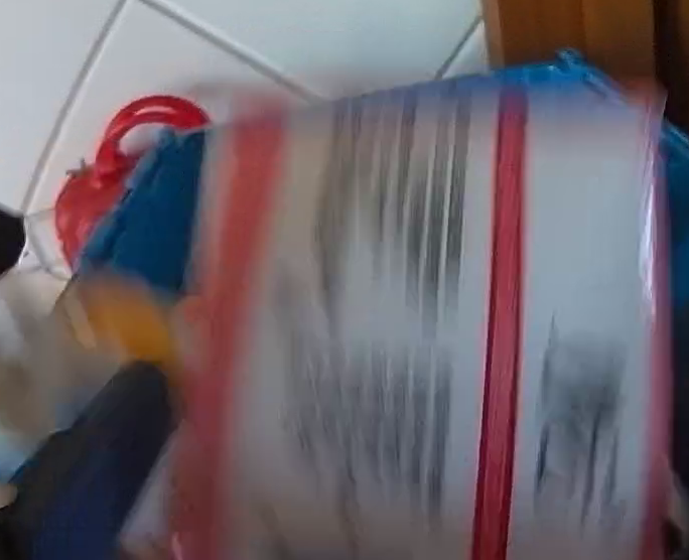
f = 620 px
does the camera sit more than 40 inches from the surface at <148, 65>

no

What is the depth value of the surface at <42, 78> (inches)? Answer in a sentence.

It's about 28.0 inches away.

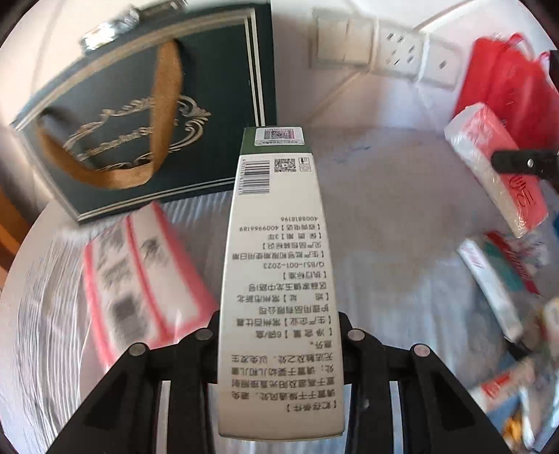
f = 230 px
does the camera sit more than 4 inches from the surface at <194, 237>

yes

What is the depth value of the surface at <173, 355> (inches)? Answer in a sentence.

It's about 2.6 inches away.

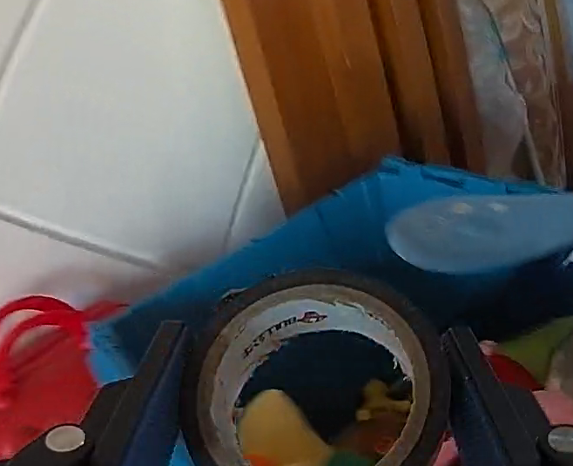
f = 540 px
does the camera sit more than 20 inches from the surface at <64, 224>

yes

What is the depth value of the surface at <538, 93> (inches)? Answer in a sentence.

It's about 43.6 inches away.

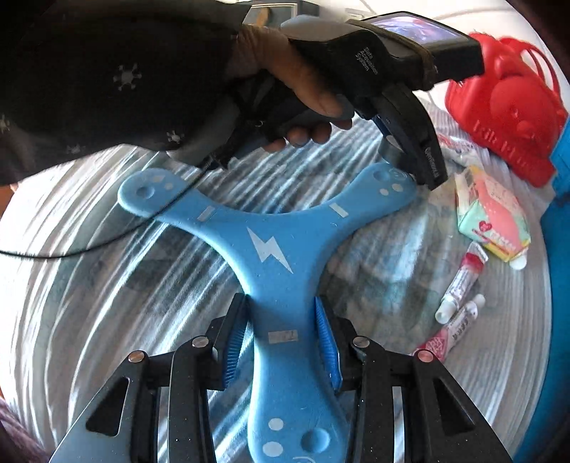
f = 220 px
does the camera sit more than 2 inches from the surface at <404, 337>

yes

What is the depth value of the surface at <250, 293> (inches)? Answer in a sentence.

It's about 4.4 inches away.

